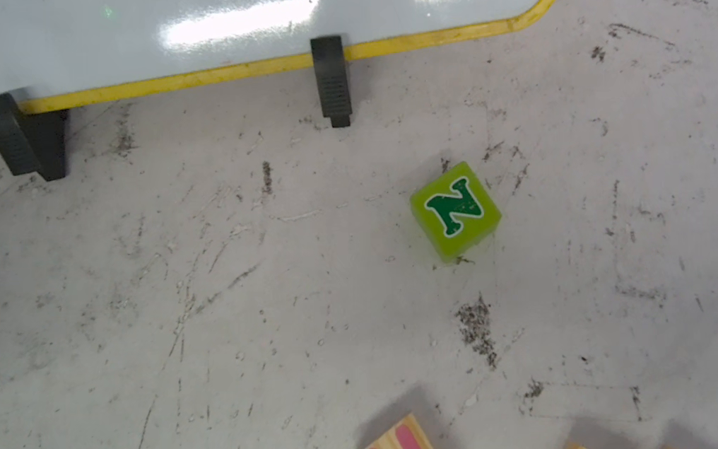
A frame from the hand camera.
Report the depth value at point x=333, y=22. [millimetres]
207 mm

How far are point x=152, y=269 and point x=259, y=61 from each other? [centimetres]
10.0 cm

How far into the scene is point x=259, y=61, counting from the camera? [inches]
8.5 in

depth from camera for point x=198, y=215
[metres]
0.236 m

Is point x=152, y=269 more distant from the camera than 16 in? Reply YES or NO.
NO

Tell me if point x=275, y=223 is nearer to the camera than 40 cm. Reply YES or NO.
YES

